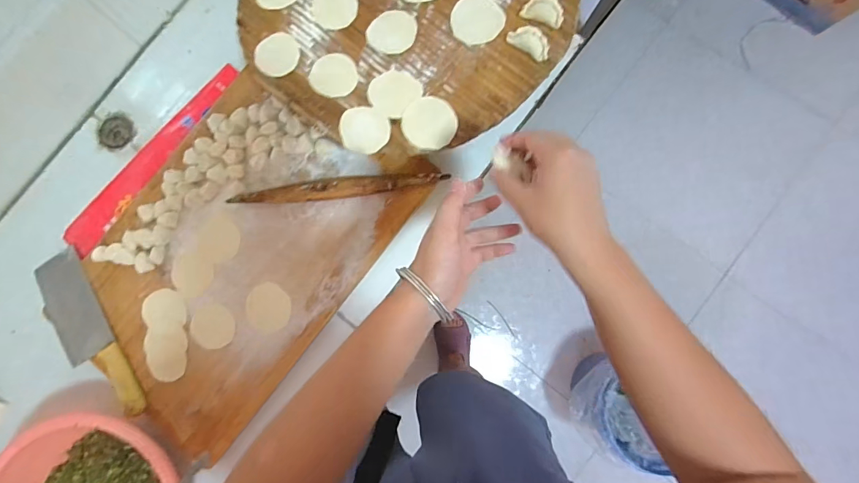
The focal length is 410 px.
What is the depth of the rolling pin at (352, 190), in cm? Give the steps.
Edge pixels: (226, 200), (451, 175)
Physical span ≈ 34.3 cm
Span in the image = √((451 − 226)² + (200 − 175)²) = 226 px
Depth = focal length × physical span / span in the image = 410 × 34.3 / 226 = 62.2 cm
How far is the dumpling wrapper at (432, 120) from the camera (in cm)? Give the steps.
Edge pixels: (400, 123), (458, 123)
Physical span ≈ 7.6 cm
Span in the image = 458 − 400 = 58 px
Depth = focal length × physical span / span in the image = 410 × 7.6 / 58 = 53.7 cm
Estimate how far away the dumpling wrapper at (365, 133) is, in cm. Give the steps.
Edge pixels: (338, 128), (391, 128)
Physical span ≈ 7.0 cm
Span in the image = 391 − 338 = 53 px
Depth = focal length × physical span / span in the image = 410 × 7.0 / 53 = 54.2 cm
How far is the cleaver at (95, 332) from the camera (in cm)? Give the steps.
Edge pixels: (56, 255), (132, 416)
Physical span ≈ 27.3 cm
Span in the image = √((132 − 56)² + (416 − 255)²) = 178 px
Depth = focal length × physical span / span in the image = 410 × 27.3 / 178 = 62.9 cm
